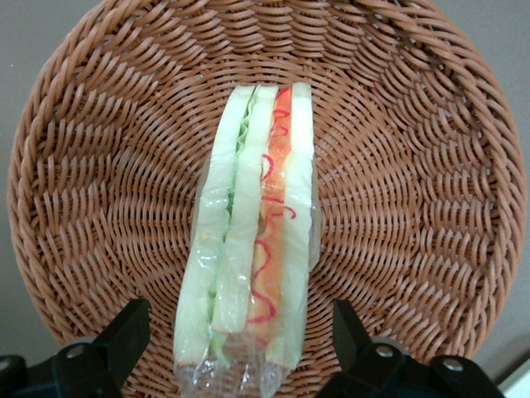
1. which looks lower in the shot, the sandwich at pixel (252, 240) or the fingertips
The fingertips.
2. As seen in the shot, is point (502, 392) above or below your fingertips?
Below.
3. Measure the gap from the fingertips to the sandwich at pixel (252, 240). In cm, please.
Approximately 5.3 cm.
